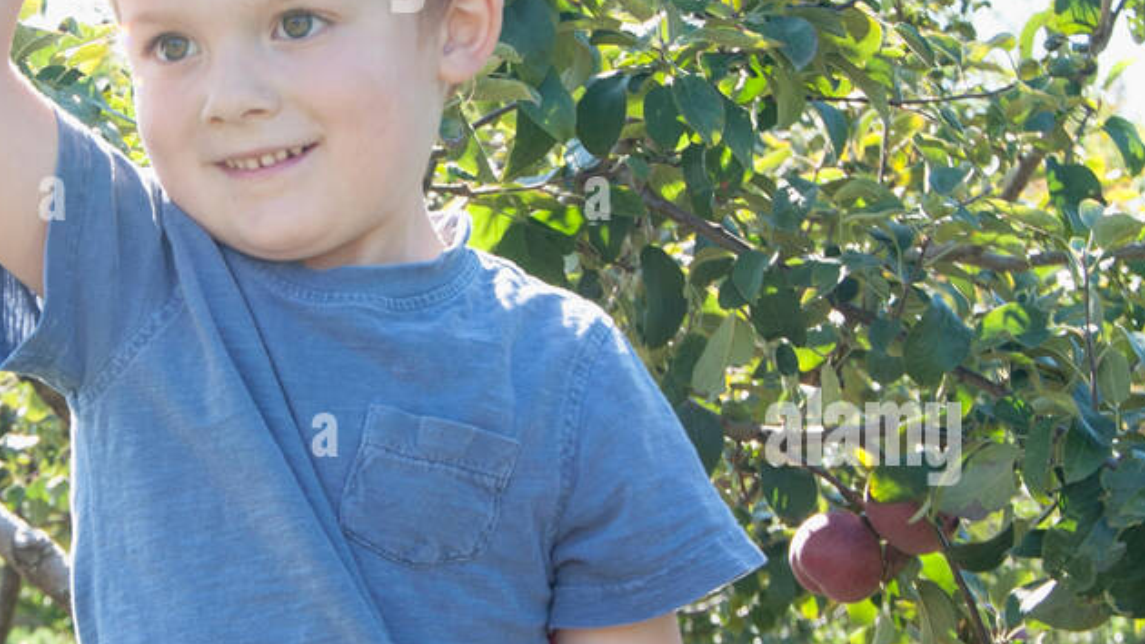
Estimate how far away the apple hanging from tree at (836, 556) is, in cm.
233.4
